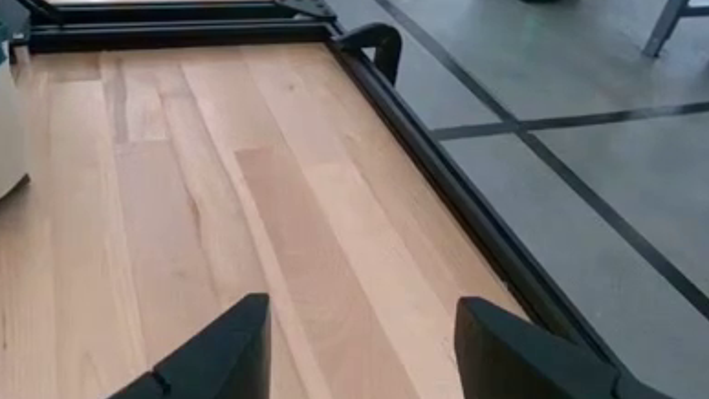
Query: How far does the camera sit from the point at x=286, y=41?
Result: Roughly 65.6 cm.
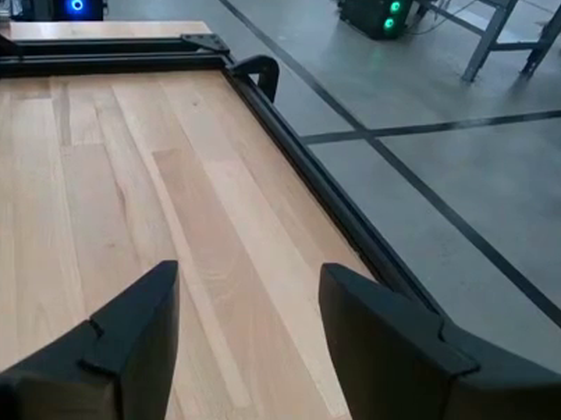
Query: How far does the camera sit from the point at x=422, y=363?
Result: Roughly 6.8 cm.
